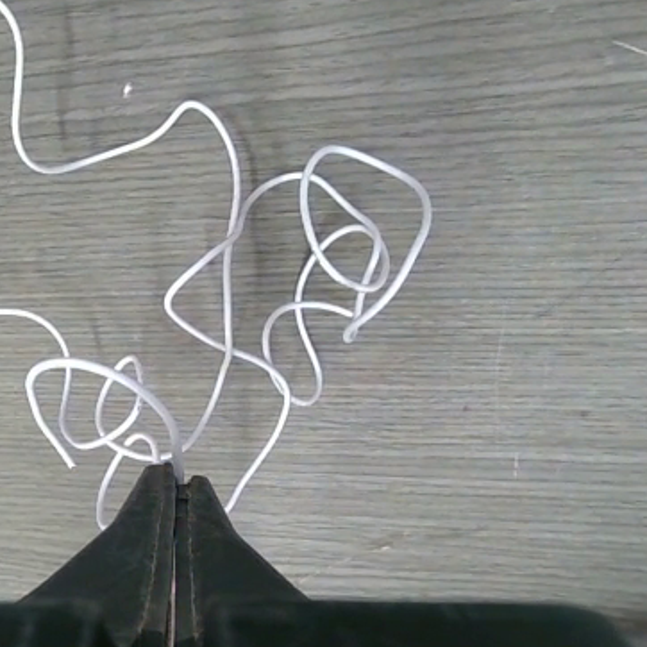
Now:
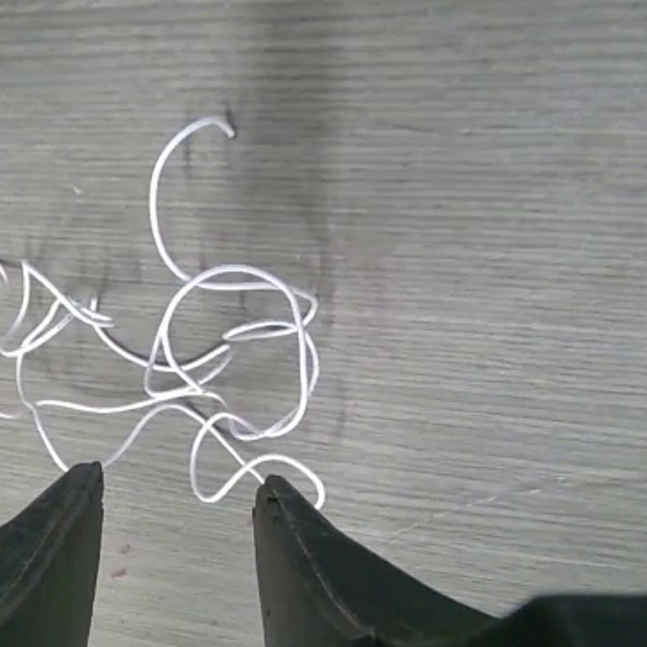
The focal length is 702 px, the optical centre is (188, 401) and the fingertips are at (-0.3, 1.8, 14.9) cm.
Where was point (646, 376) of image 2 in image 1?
[458, 426]
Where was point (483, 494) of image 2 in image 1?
[340, 555]
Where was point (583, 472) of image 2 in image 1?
[425, 525]
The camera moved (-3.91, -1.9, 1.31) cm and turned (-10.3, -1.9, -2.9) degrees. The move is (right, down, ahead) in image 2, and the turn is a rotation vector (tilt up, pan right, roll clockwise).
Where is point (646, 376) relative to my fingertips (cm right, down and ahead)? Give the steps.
Same point in image 1: (458, 426)
Lens distortion: small
Without the rotation = (458, 426) rotated by (10.3, 1.9, 2.9) degrees = (489, 313)
Shift in x = 489 - 646 = -157 px
Pixels from centre = 489 - 188 = 301 px
Depth = (focal length * move right - pixels from centre * move ahead) / shift = (702 * (-3.91) - 301 * 1.31) / (-157) = (-2744.82 - 394.31) / (-157) = -3139.13 / (-157) = 20.0 cm
Right of the camera = (x - centre x) * depth / focal length = (646 - 188) * 20.0 / 702 = 13.0 cm
Down from the camera = (y - centre y) * depth / focal length = (376 - 401) * 20.0 / 702 = -0.7 cm
Offset = (right, down, depth) - fingertips = (13.0, -0.7, 20.0) - (-0.3, 1.8, 14.9) = (13.3, -2.5, 5.1) cm
If I closed now, would that point be between the fingertips? no
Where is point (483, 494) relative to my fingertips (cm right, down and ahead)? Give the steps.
Same point in image 1: (340, 555)
Lens distortion: small
Without the rotation = (340, 555) rotated by (10.3, 1.9, 2.9) degrees = (356, 435)
Shift in x = 356 - 483 = -127 px
Pixels from centre = 356 - 188 = 168 px
Depth = (focal length * move right - pixels from centre * move ahead) / shift = (702 * (-3.91) - 168 * 1.31) / (-127) = (-2744.82 - 220.08) / (-127) = -2964.9 / (-127) = 23.3 cm
Right of the camera = (x - centre x) * depth / focal length = (483 - 188) * 23.3 / 702 = 9.8 cm
Down from the camera = (y - centre y) * depth / focal length = (494 - 401) * 23.3 / 702 = 3.1 cm
Offset = (right, down, depth) - fingertips = (9.8, 3.1, 23.3) - (-0.3, 1.8, 14.9) = (10.1, 1.3, 8.4) cm
If I closed now, would that point be between the fingertips? no
